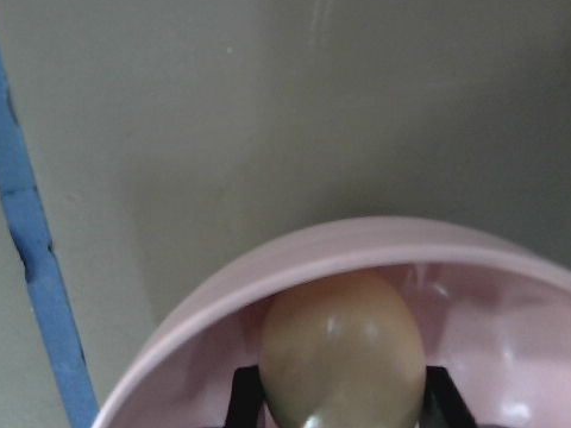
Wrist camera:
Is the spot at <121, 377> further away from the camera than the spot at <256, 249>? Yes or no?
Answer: Yes.
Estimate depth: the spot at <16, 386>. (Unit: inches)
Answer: 6.7
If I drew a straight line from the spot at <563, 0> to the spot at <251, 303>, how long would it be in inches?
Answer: 4.4
